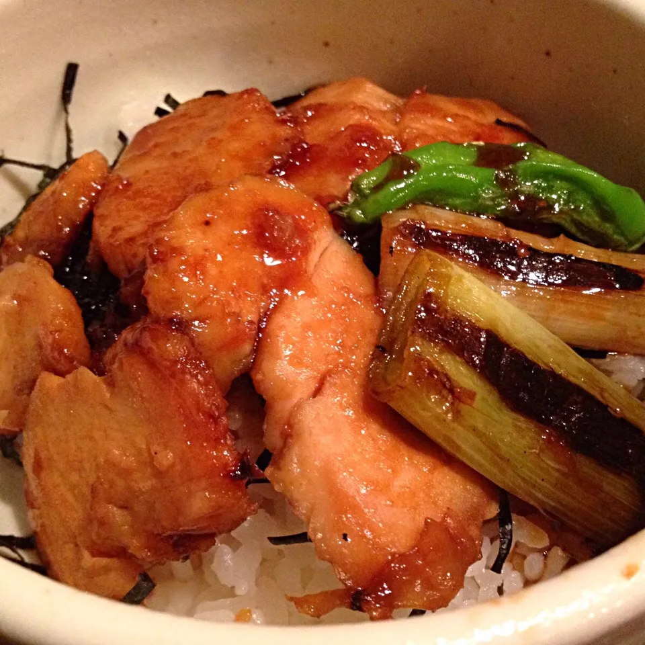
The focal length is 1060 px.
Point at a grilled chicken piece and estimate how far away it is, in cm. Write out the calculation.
Location: (359, 453)
Opposite edges: (297, 292), (421, 607)
Span in the image = √((421 − 297)² + (607 − 292)²) = 339 px
Physical span ≈ 6.3 cm
Distance from the camera = focal length × physical span ÷ span in the image = 1060 × 6.3 ÷ 339 = 19.7 cm
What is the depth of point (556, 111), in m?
0.272
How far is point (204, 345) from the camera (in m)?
0.201
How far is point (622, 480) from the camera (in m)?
0.197
